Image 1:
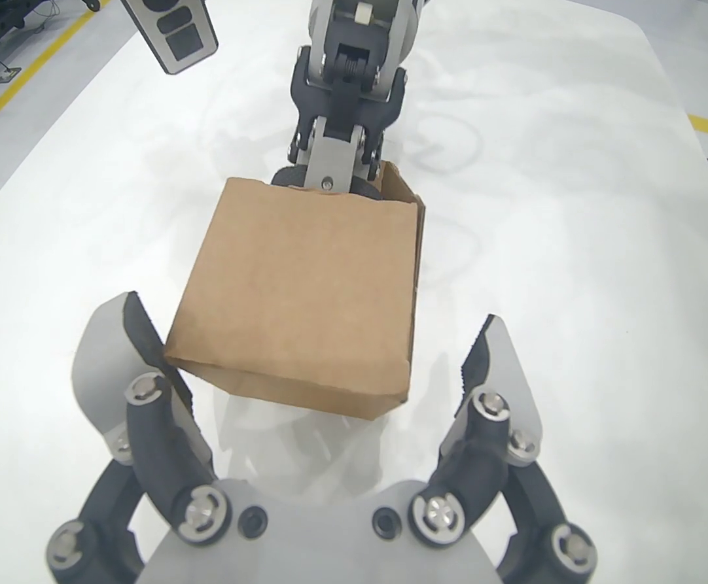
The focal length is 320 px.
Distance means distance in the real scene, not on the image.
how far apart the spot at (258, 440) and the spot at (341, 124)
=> 15.5 cm.
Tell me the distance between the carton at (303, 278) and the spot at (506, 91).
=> 31.4 cm.
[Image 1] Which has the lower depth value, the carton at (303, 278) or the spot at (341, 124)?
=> The carton at (303, 278).
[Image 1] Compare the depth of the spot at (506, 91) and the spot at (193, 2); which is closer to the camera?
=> The spot at (193, 2).
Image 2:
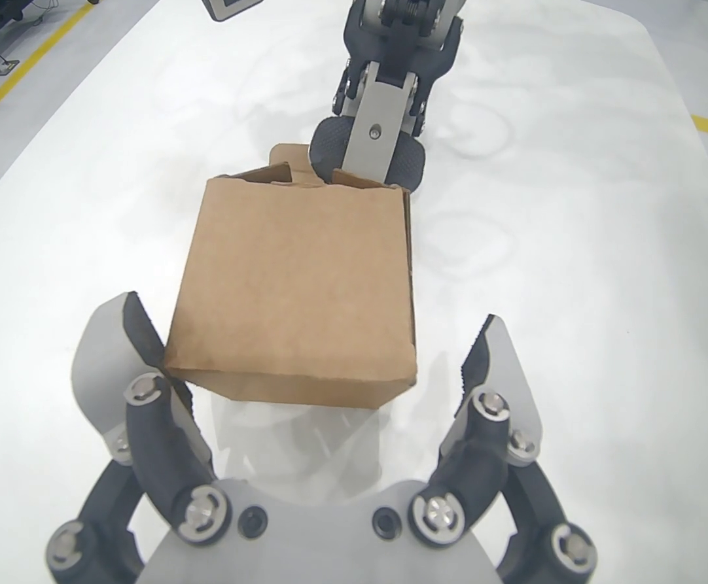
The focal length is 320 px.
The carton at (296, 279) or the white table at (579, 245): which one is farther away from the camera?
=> The white table.
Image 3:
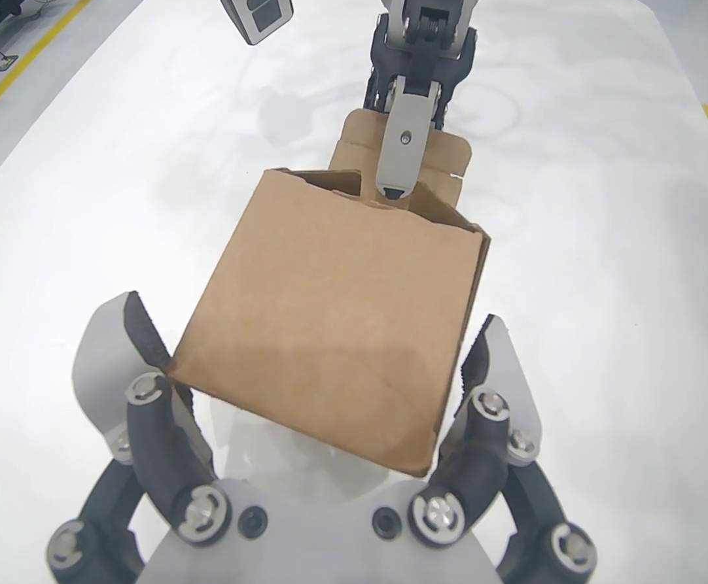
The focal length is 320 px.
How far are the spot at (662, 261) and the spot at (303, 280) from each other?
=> 25.4 cm.
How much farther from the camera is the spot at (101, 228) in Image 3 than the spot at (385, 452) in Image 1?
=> 3.6 cm.
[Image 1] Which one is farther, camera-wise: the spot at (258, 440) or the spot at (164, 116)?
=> The spot at (164, 116).
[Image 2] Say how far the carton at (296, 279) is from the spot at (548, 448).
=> 16.3 cm.
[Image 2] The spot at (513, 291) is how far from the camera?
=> 20.8 cm.
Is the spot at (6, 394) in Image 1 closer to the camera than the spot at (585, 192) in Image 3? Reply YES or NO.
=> YES.
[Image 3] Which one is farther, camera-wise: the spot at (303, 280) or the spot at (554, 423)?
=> The spot at (554, 423).
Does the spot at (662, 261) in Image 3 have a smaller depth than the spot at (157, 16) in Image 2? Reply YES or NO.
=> YES.
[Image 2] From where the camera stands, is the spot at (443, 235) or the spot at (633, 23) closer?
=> The spot at (443, 235).
